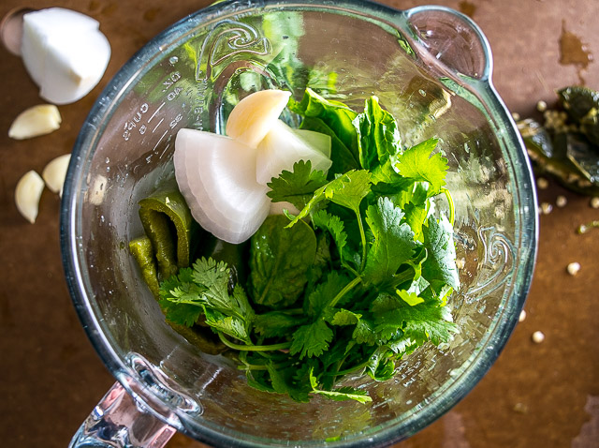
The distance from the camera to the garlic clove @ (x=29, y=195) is 0.466 m.
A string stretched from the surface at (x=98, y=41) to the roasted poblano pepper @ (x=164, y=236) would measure 0.149 m.
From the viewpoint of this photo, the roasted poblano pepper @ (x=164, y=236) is 0.366 m away.
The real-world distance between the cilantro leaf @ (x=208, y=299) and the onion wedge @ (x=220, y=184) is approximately 0.045 m.
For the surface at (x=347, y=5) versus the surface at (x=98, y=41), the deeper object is the surface at (x=98, y=41).
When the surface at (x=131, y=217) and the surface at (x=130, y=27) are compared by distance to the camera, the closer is the surface at (x=131, y=217).
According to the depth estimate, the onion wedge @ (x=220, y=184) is 0.364 m from the camera.
